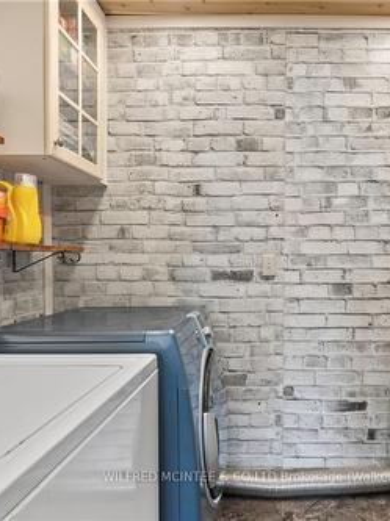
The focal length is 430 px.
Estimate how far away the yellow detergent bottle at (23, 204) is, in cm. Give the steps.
Endpoints: (27, 173), (23, 244)
Real size ≈ 26.5 cm
Size in the image = √((27 - 23)² + (244 - 173)²) = 71 px
Depth = focal length × real size / size in the image = 430 × 26.5 / 71 = 160.5 cm
